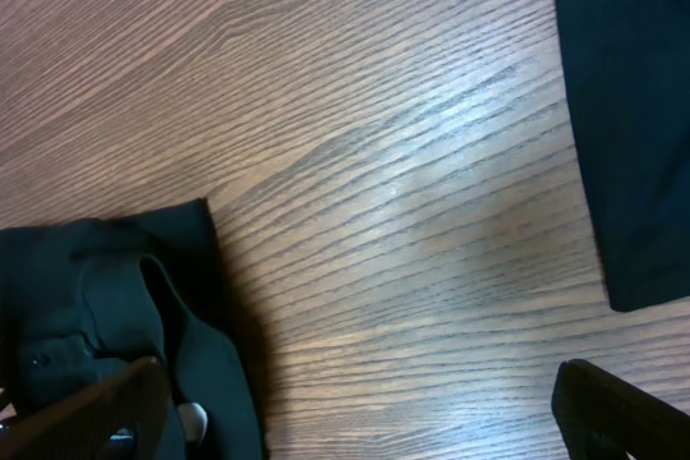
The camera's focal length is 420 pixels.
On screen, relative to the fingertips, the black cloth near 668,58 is higher.
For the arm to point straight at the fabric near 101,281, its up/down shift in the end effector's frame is 7.4 cm down.
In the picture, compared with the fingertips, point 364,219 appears higher.
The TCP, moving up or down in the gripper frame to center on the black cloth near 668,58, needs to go 6.4 cm up.
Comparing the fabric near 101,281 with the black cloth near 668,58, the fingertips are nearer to the black cloth.
